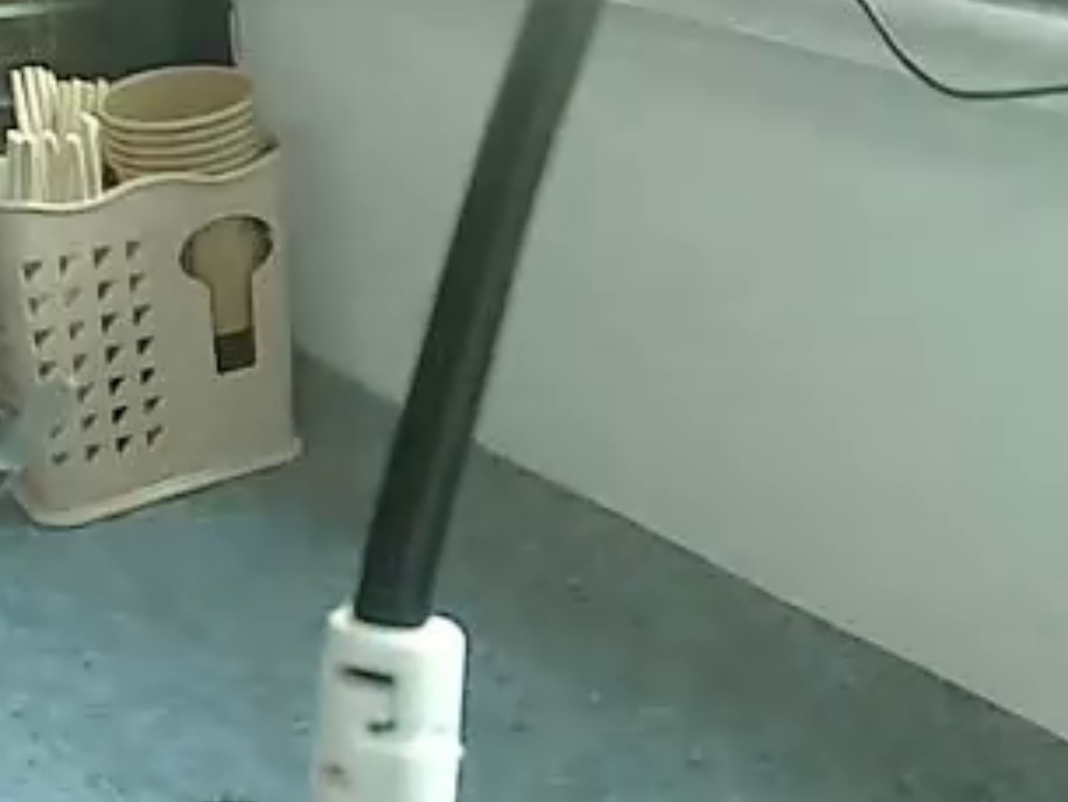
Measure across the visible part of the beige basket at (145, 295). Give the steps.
Real span ~ 15.3 cm
Opposite edges: (113, 189), (137, 507)
Span in the image = sqrt((137 - 113)**2 + (507 - 189)**2) = 319 px
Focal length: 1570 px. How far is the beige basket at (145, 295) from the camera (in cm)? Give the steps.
Distance from the camera = focal length * real span / span in the image = 1570 * 15.3 / 319 = 75.3 cm
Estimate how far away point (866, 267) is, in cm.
59.4
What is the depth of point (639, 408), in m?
0.697
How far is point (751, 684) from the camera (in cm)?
61.9
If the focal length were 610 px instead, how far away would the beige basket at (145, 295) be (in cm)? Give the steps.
Distance from the camera = focal length * real span / span in the image = 610 * 15.3 / 319 = 29.3 cm
